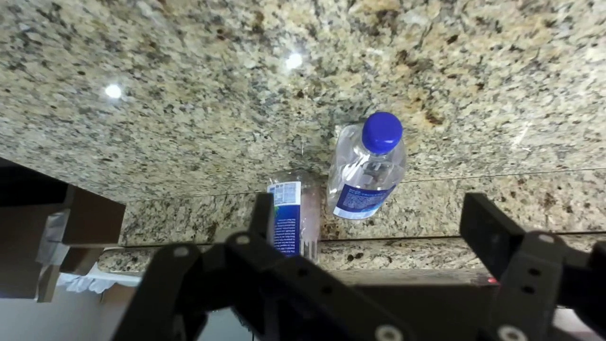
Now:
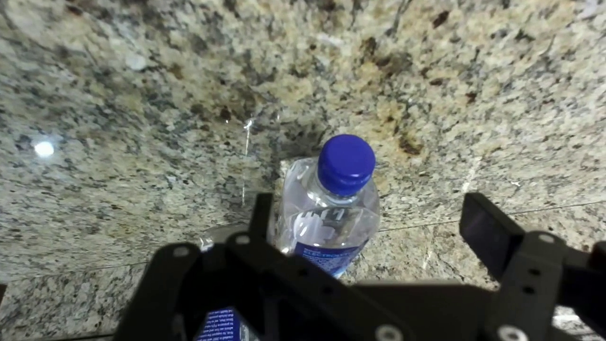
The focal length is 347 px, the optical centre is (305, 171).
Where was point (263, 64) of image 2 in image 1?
[329, 65]
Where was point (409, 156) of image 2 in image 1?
[433, 125]
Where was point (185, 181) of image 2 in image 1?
[266, 136]
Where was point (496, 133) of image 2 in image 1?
[504, 111]
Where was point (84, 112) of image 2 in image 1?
[210, 91]
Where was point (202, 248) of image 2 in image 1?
[271, 186]
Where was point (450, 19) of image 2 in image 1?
[458, 39]
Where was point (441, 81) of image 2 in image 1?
[455, 75]
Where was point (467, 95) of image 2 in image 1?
[477, 85]
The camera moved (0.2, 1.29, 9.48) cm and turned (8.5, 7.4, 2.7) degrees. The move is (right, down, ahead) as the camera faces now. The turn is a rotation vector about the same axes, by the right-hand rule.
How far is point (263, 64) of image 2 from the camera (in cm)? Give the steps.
Match in image 1: (329, 65)
Lens distortion: small
Corrected for the turn = (329, 65) rotated by (-8.5, -7.4, -2.7) degrees = (280, 119)
Disparity in y = 119 - 64 = 55 px
Pixels from centre = 119 - 171 = -52 px
Depth = (focal length * move down - pixels from centre * move ahead) / disparity = (347 * 1.29 - (-52) * 9.48) / 55 = (447.63 - (-492.96)) / 55 = 940.59 / 55 = 17.1 cm
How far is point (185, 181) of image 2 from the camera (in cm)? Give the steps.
Match in image 1: (266, 136)
Lens distortion: small
Corrected for the turn = (266, 136) rotated by (-8.5, -7.4, -2.7) degrees = (219, 190)
Disparity in x = 219 - 185 = 34 px
Pixels from centre = 219 - 305 = -86 px
Depth = (focal length * move right - pixels from centre * move ahead) / disparity = (347 * 0.2 - (-86) * 9.48) / 34 = (69.4 - (-815.28)) / 34 = 884.68 / 34 = 26.0 cm
